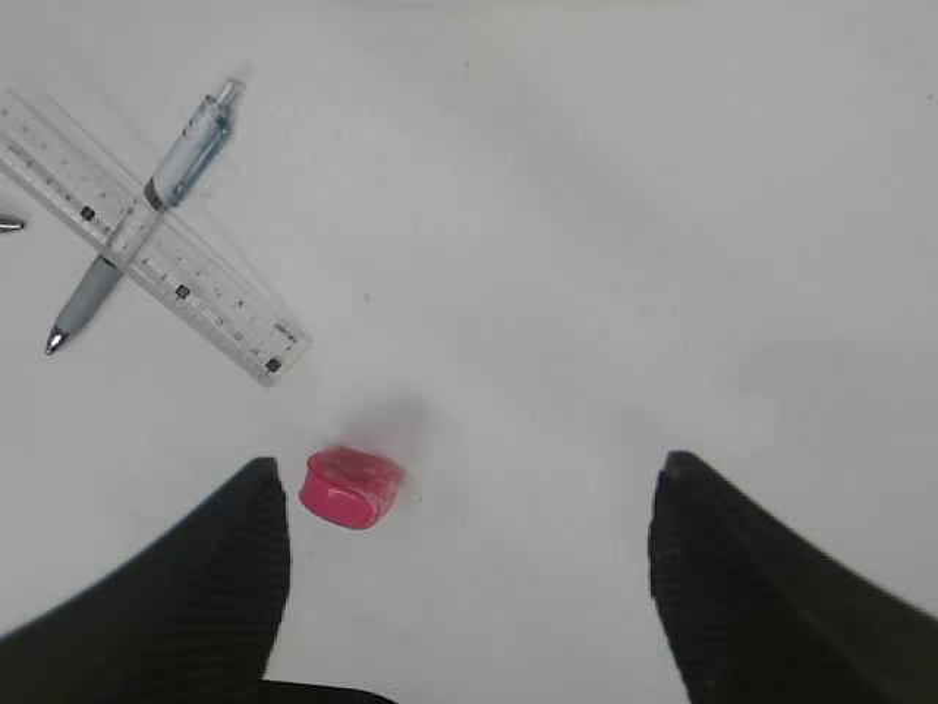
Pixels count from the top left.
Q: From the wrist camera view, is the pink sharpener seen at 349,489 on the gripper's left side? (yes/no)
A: yes
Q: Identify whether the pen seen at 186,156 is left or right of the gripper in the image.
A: left
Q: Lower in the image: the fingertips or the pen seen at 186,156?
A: the fingertips
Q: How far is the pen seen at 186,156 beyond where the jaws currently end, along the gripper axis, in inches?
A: 8.3 inches
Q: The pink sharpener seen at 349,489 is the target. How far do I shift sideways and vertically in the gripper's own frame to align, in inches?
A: left by 1.8 inches, then down by 4.4 inches
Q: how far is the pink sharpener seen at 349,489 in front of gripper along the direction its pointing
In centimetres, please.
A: 14.4 centimetres
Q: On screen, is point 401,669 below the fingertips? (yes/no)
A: yes
